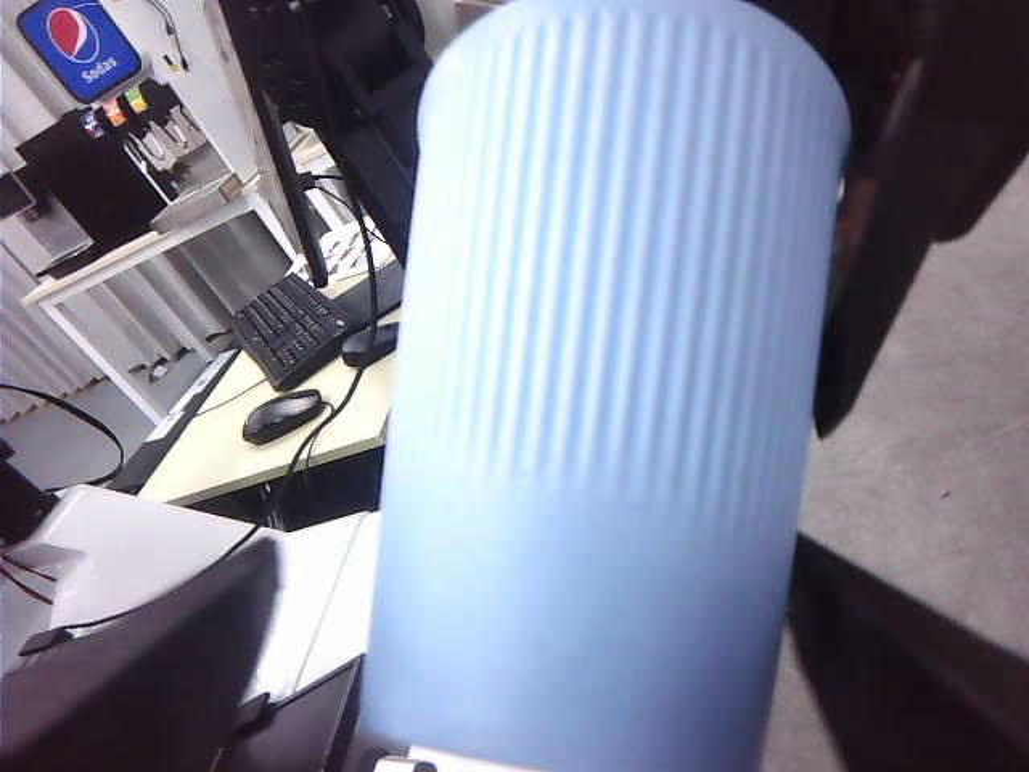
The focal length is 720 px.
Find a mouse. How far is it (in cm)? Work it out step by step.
Location: (285, 415)
Edges: (242, 435), (321, 395)
Apparent span = sqrt((321 - 242)^2 + (435 - 395)^2) = 89 px
Real span ≈ 10.8 cm
Distance from the camera = focal length * real span / apparent span = 720 * 10.8 / 89 = 87.4 cm
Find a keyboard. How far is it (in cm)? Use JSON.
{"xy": [298, 328], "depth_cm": 107.9}
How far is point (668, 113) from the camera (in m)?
0.087
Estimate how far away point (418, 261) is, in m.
0.100
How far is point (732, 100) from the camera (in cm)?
8.8
